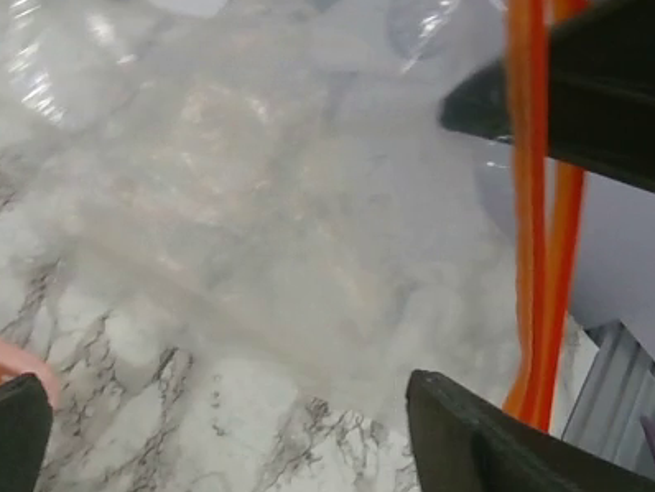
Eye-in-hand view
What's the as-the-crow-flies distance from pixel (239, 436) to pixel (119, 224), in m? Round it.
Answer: 0.17 metres
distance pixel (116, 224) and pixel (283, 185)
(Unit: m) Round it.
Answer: 0.16 metres
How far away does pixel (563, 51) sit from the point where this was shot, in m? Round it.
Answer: 0.20 metres
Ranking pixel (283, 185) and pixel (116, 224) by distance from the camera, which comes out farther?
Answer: pixel (283, 185)
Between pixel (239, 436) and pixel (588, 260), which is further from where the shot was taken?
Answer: pixel (588, 260)
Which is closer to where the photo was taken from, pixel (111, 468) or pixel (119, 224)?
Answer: pixel (111, 468)
